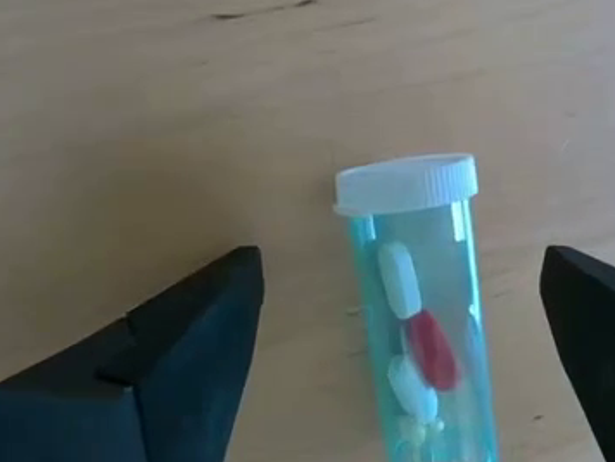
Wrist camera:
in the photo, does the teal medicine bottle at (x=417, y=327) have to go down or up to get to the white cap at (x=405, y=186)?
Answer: up
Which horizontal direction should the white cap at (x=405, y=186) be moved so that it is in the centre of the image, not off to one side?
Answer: left
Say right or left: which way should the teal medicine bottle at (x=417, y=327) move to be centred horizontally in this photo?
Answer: left
